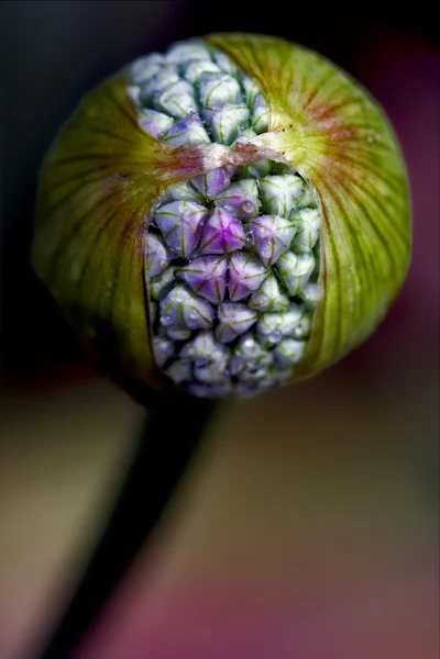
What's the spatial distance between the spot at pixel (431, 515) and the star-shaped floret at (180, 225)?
6.5 centimetres
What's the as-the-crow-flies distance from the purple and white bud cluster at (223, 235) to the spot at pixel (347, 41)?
8.2 centimetres
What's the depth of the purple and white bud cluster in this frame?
11.1 centimetres
